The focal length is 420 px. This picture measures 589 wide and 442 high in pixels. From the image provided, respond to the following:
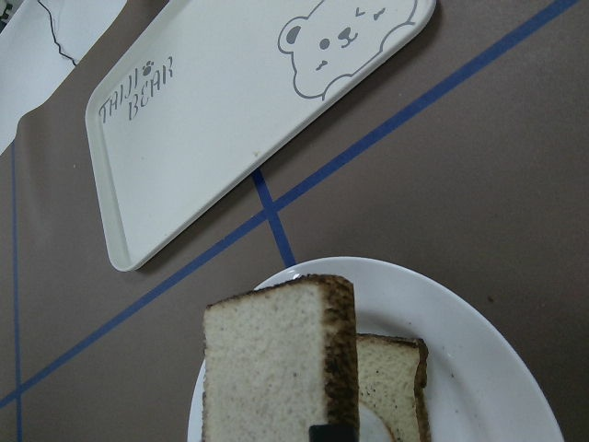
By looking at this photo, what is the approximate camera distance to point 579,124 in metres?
0.232

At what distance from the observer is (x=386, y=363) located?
22.2cm

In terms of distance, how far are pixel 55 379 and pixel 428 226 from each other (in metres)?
0.423

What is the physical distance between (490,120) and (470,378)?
0.153 meters

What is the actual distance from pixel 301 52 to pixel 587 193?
0.241 metres

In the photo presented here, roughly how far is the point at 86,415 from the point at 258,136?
31.5 centimetres

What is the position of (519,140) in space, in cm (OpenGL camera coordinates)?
(13.1, 4.6, -24.8)

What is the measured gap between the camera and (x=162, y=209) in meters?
0.418

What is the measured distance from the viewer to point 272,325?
158 millimetres

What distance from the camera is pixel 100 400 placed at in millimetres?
404

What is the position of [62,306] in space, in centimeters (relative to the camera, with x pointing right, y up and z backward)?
(-26.4, -9.8, -48.2)

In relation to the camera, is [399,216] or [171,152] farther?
[171,152]

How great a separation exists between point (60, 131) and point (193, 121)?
0.286 meters

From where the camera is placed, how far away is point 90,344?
43.4cm

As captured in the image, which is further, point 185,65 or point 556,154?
point 185,65

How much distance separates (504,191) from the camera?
246mm

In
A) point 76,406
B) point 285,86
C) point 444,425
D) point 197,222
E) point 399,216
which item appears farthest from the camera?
point 76,406

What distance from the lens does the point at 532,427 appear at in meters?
0.186

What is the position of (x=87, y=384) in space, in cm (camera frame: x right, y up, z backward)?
(-20.5, -16.4, -42.0)

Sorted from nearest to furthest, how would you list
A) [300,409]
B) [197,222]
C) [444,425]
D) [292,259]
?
[300,409]
[444,425]
[292,259]
[197,222]

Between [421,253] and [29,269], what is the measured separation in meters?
0.508

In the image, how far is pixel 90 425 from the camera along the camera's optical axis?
0.403 meters

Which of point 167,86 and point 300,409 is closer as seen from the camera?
point 300,409
